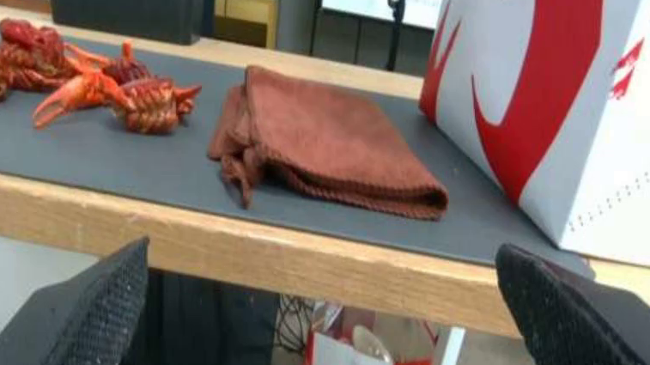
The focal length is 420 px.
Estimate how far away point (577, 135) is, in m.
0.226
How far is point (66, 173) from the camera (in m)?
0.221
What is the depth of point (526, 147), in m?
0.265
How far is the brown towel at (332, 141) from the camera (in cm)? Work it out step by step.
Physical size ≈ 13.9 cm
Opposite edges: (215, 134), (408, 147)
Size in pixels = sqrt((408 - 215)^2 + (147 - 134)^2) = 193 px
Distance from the camera = focal length * physical size / size in pixels = 420 * 13.9 / 193 = 30.2 cm
